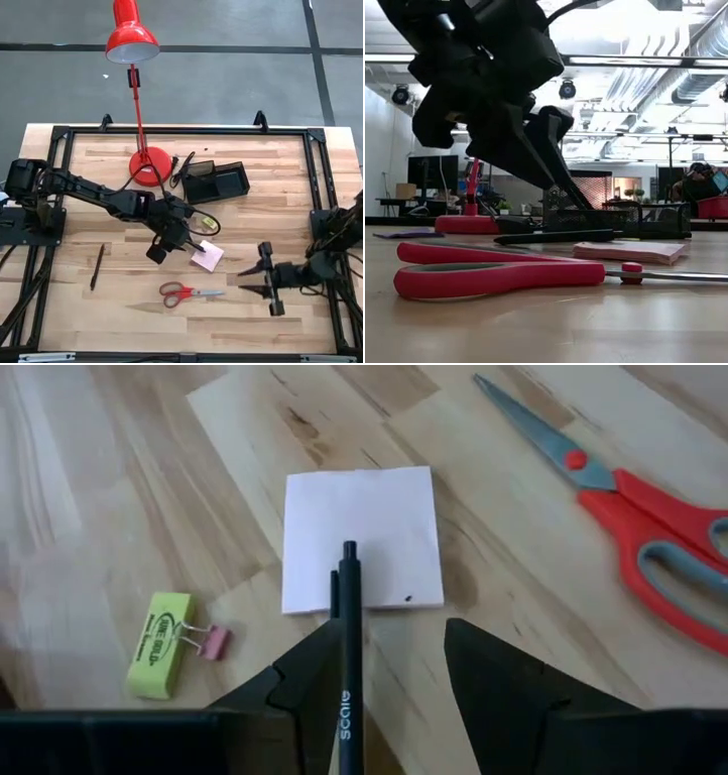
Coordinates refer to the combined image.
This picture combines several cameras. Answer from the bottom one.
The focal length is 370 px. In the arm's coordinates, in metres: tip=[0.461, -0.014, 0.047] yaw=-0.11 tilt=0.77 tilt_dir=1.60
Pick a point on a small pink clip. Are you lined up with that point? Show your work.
Small pink clip: pixel (214, 639)
Going straight down, the gripper lands at: (408, 669)
Gap right in the image ≈ -0.090 m
Gap up in the image ≈ 0.015 m
Image right, in the arm's axes = (cos(yaw), sin(yaw)) = (cos(-0.11), sin(-0.11)) = (0.994, -0.110)
Image up, in the arm's axes = (-sin(yaw), cos(yaw)) = (0.110, 0.994)
Move = gap right × image right + gap up × image up = -0.090 × (0.994, -0.110) + 0.015 × (0.110, 0.994) = (-0.088, 0.025) m
Goal = tip + move = (0.461, -0.014) + (-0.088, 0.025) = (0.373, 0.011) m
Distance to move = √((-0.088)² + 0.025²) = 0.091 m
Lined up (within 0.02 m)? 0.091 ≥ 0.02, so no
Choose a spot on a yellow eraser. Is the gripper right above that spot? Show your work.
Yellow eraser: pixel (159, 644)
Going straight down, the gripper lands at: (408, 669)
Gap right in the image ≈ -0.116 m
Gap up in the image ≈ 0.013 m
Image right, in the arm's axes = (cos(yaw), sin(yaw)) = (cos(-0.11), sin(-0.11)) = (0.994, -0.110)
Image up, in the arm's axes = (-sin(yaw), cos(yaw)) = (0.110, 0.994)
Move = gap right × image right + gap up × image up = -0.116 × (0.994, -0.110) + 0.013 × (0.110, 0.994) = (-0.114, 0.026) m
Goal = tip + move = (0.461, -0.014) + (-0.114, 0.026) = (0.347, 0.012) m
Distance to move = √((-0.114)² + 0.026²) = 0.117 m
Lined up (within 0.02 m)? 0.117 ≥ 0.02, so no
